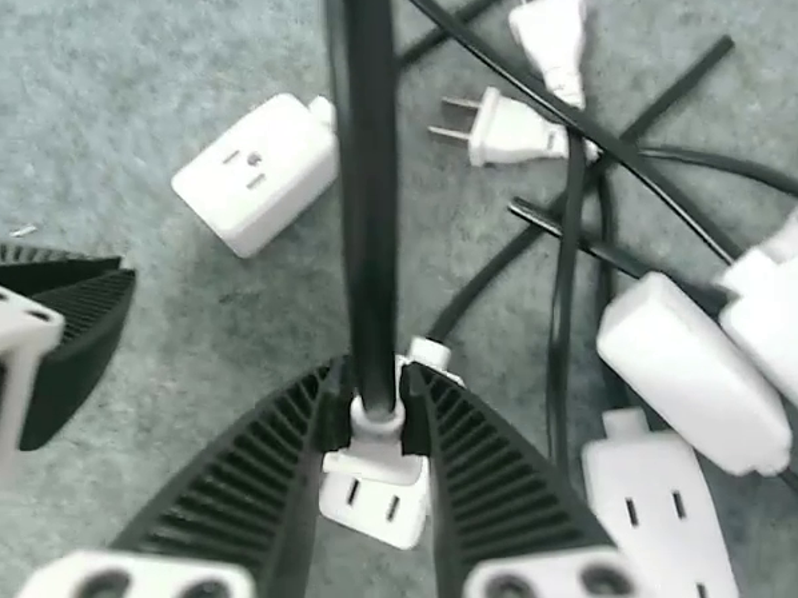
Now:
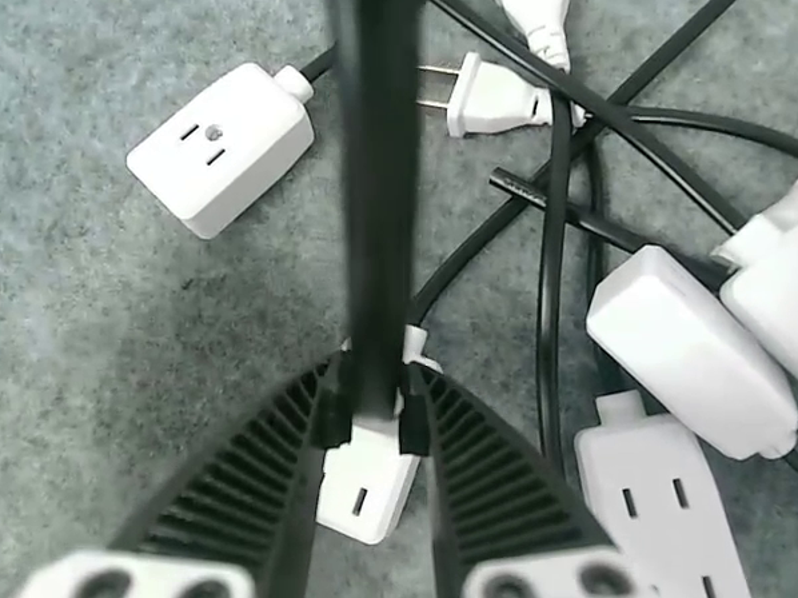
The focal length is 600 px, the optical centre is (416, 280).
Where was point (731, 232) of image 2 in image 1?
[729, 262]
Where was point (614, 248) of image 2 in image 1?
[622, 274]
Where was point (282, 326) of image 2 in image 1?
[313, 340]
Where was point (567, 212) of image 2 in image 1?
[579, 239]
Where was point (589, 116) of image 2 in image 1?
[601, 152]
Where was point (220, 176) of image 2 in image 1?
[259, 199]
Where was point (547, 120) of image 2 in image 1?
[562, 154]
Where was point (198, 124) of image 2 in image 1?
[239, 150]
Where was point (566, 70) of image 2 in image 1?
[580, 108]
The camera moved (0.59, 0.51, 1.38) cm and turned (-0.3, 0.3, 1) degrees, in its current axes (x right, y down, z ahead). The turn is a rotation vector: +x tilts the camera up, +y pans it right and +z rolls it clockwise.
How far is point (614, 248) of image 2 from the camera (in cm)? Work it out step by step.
In image 1: (622, 274)
Lens distortion: small
With the camera's turn undone = (622, 274) rotated by (0.3, -0.3, -1) degrees = (618, 267)
Parallax in y = 267 - 248 = 19 px
Pixels from centre = 267 - 280 = -13 px
Depth = (focal length × move down - pixels from centre × move ahead) / parallax = (600 × 0.51 - (-13) × 1.38) / 19 = (306 - (-17.94)) / 19 = 323.94 / 19 = 17.0 cm
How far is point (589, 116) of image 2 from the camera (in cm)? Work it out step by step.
In image 1: (601, 152)
Lens distortion: small
With the camera's turn undone = (601, 152) rotated by (0.3, -0.3, -1) degrees = (595, 146)
Parallax in y = 146 - 116 = 30 px
Pixels from centre = 146 - 280 = -134 px
Depth = (focal length × move down - pixels from centre × move ahead) / parallax = (600 × 0.51 - (-134) × 1.38) / 30 = (306 - (-184.92)) / 30 = 490.92 / 30 = 16.4 cm
